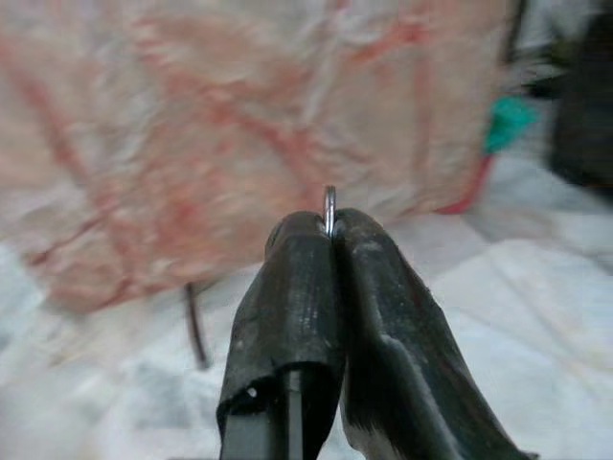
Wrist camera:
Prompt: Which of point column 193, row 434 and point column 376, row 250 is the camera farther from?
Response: Point column 193, row 434

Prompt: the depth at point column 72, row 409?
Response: 82.7 cm

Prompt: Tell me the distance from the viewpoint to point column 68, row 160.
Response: 53.6 cm

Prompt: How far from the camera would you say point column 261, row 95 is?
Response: 56.8 cm

